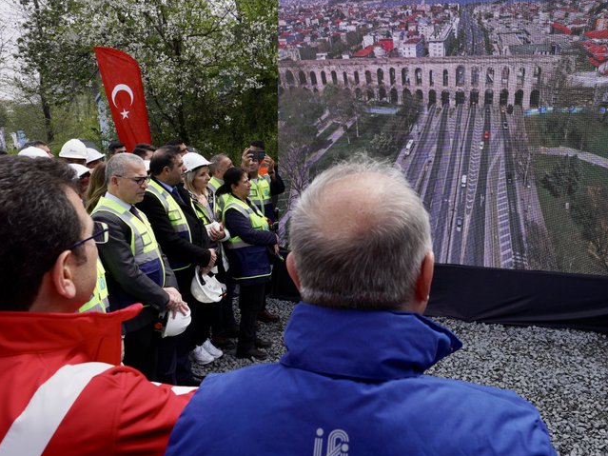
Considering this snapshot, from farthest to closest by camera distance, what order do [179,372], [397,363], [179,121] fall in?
[179,121]
[179,372]
[397,363]

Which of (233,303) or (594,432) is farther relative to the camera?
(233,303)

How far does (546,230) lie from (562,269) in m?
0.44

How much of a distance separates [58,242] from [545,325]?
5.37 metres

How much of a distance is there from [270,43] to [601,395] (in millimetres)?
9979

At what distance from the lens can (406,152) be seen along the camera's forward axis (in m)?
6.37

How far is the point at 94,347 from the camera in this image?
1.33 meters

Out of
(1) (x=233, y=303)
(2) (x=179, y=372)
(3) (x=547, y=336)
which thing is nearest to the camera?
(2) (x=179, y=372)

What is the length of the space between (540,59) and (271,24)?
7903mm

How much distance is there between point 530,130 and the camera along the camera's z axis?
18.0 feet

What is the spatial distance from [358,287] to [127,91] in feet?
23.1

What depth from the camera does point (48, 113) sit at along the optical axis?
19174mm

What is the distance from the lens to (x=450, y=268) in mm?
6106

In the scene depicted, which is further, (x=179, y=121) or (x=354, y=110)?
(x=179, y=121)

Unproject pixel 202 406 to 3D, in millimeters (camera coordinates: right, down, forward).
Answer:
(-192, 349, 1164)

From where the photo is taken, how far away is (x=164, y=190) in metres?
4.37

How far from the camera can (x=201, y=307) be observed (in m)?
4.97

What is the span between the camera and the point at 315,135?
718cm

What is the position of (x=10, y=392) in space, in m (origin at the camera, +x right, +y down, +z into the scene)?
(-0.54, 0.30, 1.16)

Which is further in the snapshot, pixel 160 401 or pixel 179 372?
pixel 179 372

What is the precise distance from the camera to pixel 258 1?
481 inches

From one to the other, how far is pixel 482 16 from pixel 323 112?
237 centimetres

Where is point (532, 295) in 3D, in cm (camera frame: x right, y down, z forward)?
(246, 72, 561)
